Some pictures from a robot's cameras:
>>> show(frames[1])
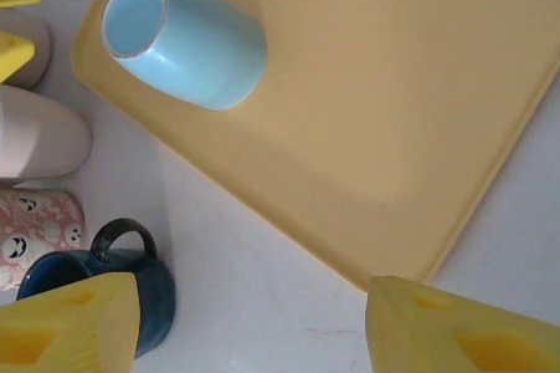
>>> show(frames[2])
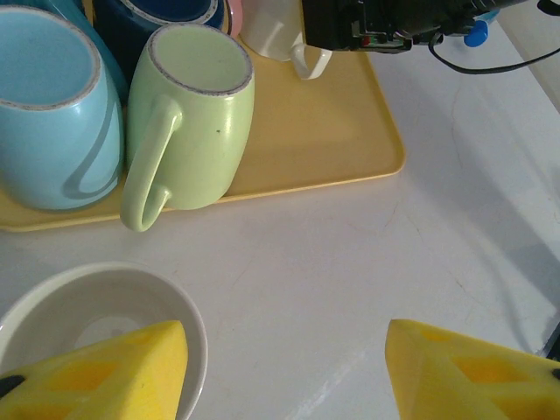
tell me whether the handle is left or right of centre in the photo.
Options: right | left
left
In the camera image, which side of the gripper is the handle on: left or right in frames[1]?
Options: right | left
left
